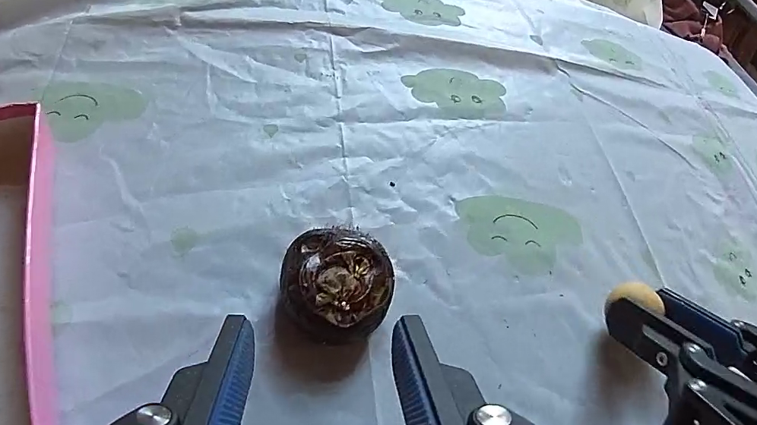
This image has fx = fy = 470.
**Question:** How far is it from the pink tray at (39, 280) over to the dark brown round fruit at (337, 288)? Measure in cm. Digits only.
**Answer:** 10.8

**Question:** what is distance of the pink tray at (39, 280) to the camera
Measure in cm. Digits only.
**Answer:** 14.6

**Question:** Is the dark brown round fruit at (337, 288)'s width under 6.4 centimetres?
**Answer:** Yes.

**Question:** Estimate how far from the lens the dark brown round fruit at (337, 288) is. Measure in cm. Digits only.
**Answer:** 15.9

